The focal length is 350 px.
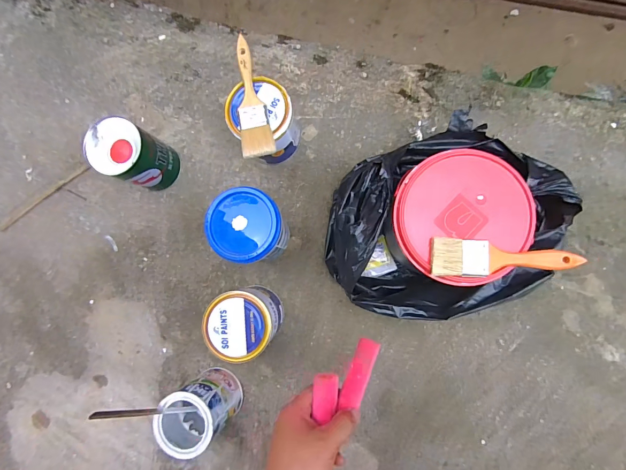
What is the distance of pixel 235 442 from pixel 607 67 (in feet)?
7.909

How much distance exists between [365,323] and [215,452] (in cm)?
38.0

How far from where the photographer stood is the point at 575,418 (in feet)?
2.008

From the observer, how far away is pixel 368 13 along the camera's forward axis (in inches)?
72.74

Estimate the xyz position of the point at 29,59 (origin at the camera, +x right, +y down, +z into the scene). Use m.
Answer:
(-0.606, -0.376, 0.745)

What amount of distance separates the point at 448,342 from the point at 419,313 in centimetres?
16.3

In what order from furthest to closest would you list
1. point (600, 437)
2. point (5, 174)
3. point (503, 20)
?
point (503, 20), point (5, 174), point (600, 437)

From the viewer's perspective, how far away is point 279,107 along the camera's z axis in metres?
0.560

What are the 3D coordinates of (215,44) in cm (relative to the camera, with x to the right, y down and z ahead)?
(-20.7, -40.6, 74.0)

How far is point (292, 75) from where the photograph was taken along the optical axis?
2.339ft

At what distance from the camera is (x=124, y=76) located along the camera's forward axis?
729mm

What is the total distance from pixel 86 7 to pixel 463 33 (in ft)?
5.896

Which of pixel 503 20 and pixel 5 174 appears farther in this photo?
pixel 503 20

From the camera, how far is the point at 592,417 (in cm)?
61.3

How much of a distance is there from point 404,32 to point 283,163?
1588 mm

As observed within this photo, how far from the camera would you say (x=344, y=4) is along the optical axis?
1863 millimetres

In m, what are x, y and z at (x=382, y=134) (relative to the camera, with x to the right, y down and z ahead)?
(0.135, -0.197, 0.680)

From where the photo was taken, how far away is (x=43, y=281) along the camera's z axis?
724 millimetres

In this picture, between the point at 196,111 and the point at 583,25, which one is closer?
the point at 196,111

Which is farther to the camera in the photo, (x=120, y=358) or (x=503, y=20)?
(x=503, y=20)

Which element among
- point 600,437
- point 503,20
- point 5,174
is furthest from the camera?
point 503,20

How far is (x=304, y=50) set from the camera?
769mm

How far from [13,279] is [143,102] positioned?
1.521 feet
